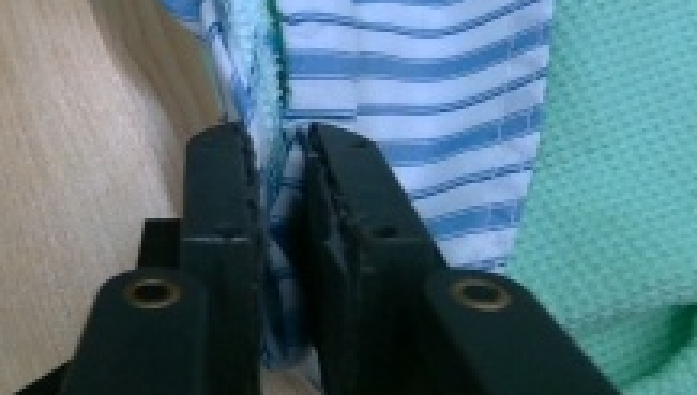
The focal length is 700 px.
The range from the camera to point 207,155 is 3.4 inches.
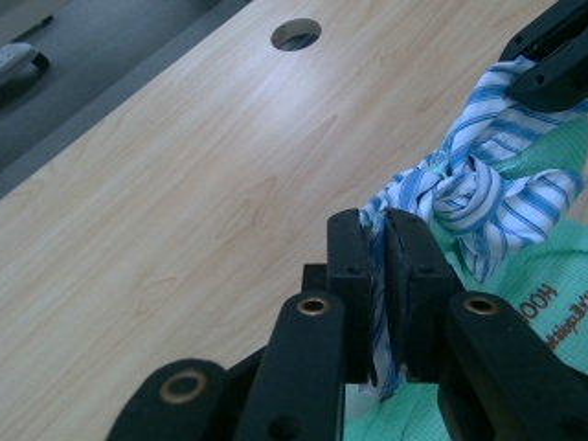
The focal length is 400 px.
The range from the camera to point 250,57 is 14.7 inches.
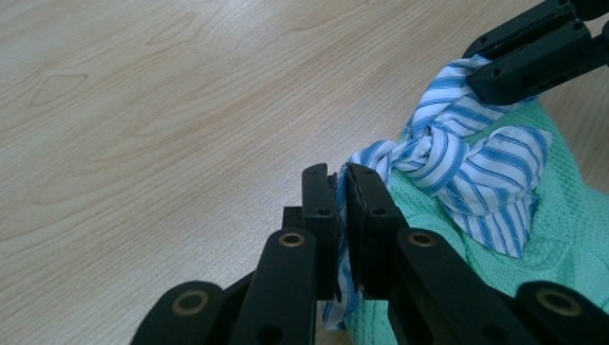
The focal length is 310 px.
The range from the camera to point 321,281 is 3.1 inches.
